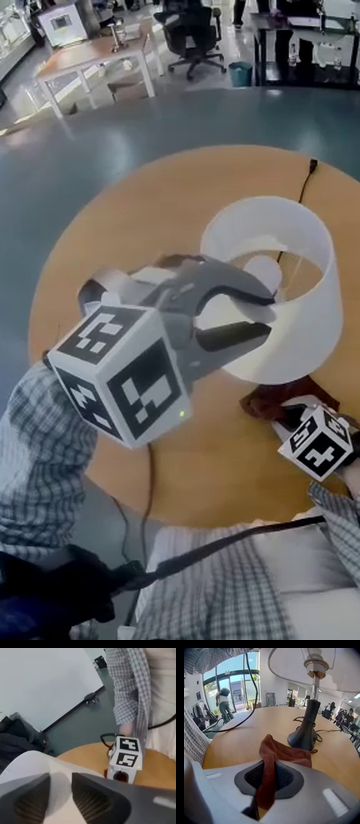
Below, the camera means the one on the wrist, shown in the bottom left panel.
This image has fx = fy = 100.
Q1. Please tell me the depth of point (41, 712) as seen from the camera. [m]
A1. 2.14 metres.

Q2. How far is point (82, 669) from where the picture was taken? [m]
A2. 2.14 metres.

Q3. Tell me the distance from the camera to point (17, 675). [m]
A3. 1.47 metres.

Q4. What's the as-the-crow-flies distance from point (53, 707) to point (82, 669)? [m]
A4. 1.26 metres.

Q5. Estimate depth: point (53, 683). [m]
A5. 1.96 metres.

